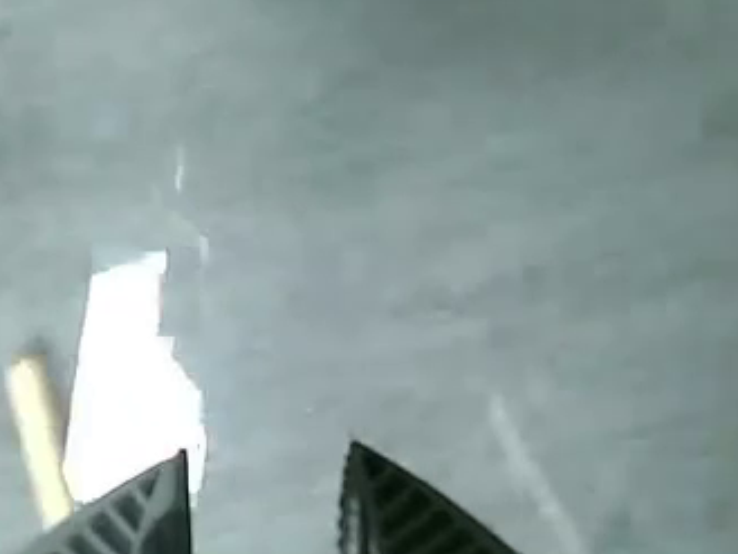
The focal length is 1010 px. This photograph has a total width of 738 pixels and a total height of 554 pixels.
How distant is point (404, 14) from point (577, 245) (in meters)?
0.06

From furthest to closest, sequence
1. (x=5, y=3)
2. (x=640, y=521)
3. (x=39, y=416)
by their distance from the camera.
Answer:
(x=640, y=521) > (x=39, y=416) > (x=5, y=3)

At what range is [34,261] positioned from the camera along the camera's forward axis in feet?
0.64

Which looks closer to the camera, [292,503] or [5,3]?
[5,3]

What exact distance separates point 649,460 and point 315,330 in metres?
0.08

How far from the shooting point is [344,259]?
7.95 inches

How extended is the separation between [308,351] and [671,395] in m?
0.08

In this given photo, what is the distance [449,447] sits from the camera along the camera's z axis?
0.22m

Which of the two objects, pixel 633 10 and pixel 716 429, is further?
pixel 716 429

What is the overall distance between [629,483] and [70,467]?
120 mm

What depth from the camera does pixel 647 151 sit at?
7.90 inches

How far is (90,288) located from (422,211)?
0.07 meters

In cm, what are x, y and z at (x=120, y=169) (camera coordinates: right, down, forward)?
(-4.8, -2.1, 19.2)

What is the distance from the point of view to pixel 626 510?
224 millimetres

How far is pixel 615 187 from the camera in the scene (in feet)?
0.66

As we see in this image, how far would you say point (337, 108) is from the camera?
7.59 inches

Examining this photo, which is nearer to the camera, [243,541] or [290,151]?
[290,151]

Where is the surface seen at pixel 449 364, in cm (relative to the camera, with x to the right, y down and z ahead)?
(1.7, 1.8, 21.1)

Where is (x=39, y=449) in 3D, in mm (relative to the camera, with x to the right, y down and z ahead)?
(-69, 36, 205)

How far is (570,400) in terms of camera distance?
0.21 meters

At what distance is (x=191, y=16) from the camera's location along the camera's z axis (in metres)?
0.18

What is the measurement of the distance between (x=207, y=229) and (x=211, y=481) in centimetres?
5.6

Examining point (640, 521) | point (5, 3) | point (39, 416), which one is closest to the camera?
point (5, 3)
